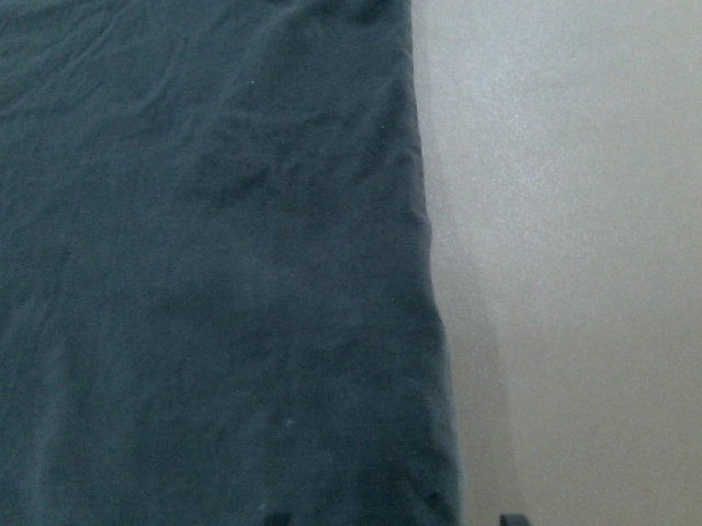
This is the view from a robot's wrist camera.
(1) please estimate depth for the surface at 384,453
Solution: Roughly 16.6cm from the viewpoint.
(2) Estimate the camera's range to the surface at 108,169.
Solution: I'd estimate 24.5cm.
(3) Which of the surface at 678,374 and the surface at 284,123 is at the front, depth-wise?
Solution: The closer one is the surface at 678,374.
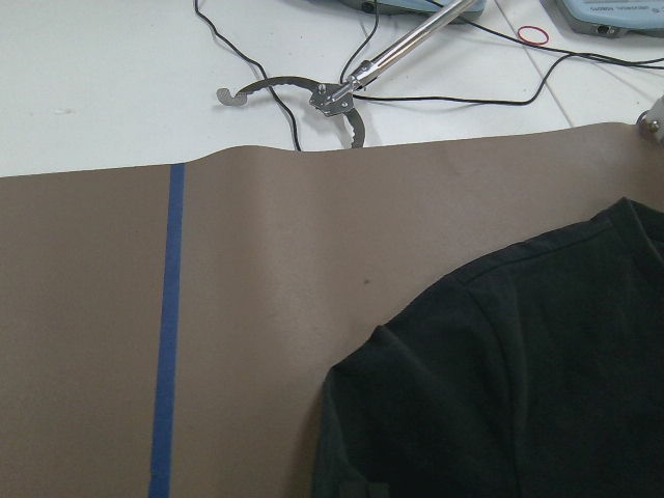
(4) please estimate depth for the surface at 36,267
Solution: Roughly 30.9cm from the viewpoint.
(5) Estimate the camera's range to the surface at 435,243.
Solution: I'd estimate 32.6cm.
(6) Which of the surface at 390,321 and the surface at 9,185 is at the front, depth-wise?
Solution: The closer one is the surface at 390,321.
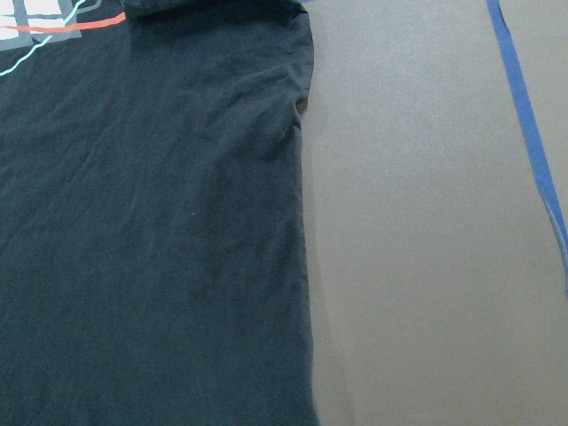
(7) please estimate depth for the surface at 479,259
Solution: Roughly 24.8cm from the viewpoint.
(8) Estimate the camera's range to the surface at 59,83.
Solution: I'd estimate 36.7cm.
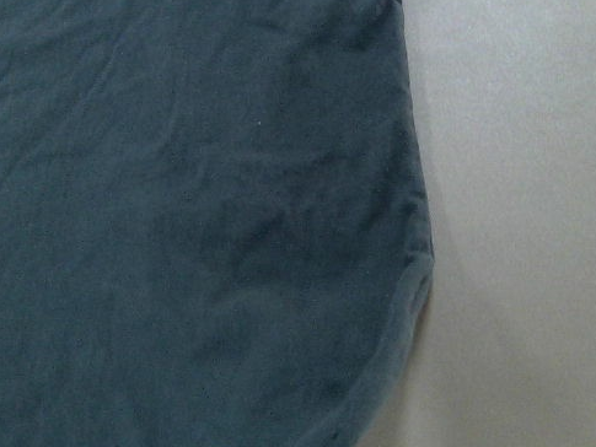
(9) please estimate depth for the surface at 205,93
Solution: Roughly 31.2cm from the viewpoint.
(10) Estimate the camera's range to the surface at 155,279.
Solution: I'd estimate 28.4cm.
